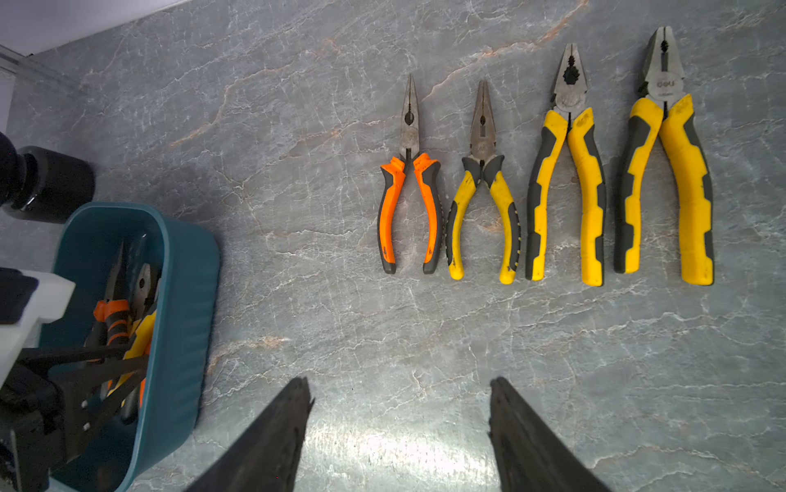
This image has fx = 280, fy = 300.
Prompt: Drawing a vertical line through the yellow-handled pliers at (569, 121), how many of the orange-handled pliers at (427, 166) and the yellow-handled pliers at (569, 121) lie strictly to its left in the picture: one or none?
Response: one

Prompt: If this photo were rotated 90 degrees counterclockwise, would the yellow-handled pliers at (569, 121) end up above or below the orange-handled pliers at (427, 166)?
Response: above

